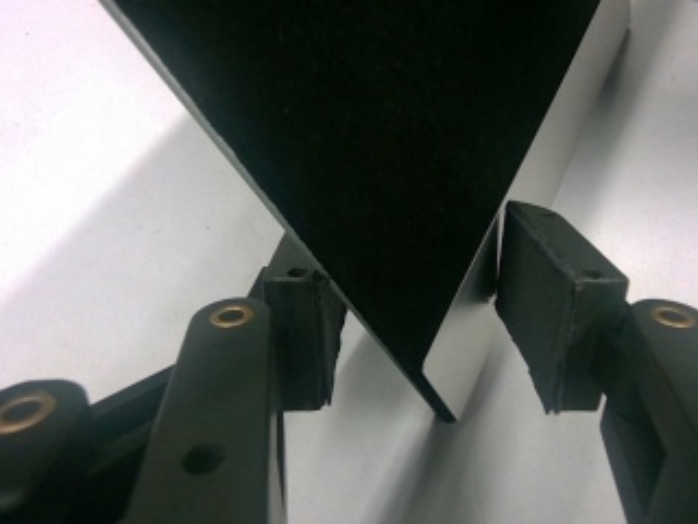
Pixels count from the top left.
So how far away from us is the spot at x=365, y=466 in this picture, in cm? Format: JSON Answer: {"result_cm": 10.5}
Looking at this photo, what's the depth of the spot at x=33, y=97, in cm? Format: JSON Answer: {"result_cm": 17.9}
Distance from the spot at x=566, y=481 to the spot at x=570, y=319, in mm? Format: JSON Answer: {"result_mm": 51}
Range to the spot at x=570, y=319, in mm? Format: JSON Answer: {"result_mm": 68}
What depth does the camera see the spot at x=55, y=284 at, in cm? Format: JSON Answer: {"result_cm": 13.8}
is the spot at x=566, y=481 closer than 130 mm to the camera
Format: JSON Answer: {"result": true}
